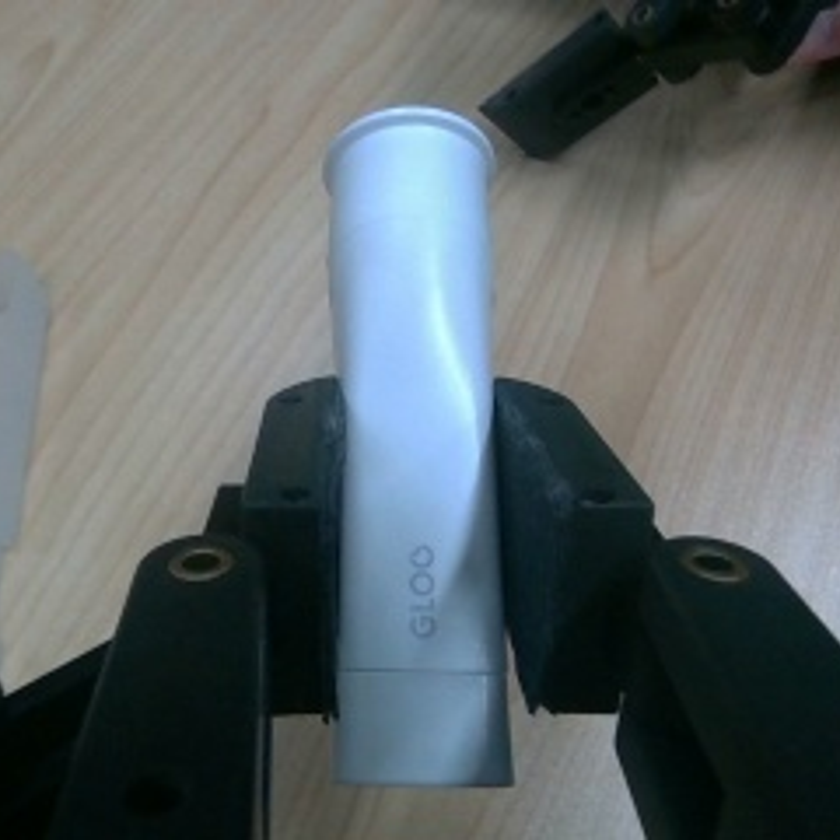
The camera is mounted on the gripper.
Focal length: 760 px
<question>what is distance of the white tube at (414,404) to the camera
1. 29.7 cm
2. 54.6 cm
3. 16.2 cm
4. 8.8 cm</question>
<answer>4</answer>
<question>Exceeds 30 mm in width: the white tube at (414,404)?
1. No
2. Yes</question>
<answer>1</answer>
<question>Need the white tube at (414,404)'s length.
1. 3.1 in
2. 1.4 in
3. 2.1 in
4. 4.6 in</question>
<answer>1</answer>
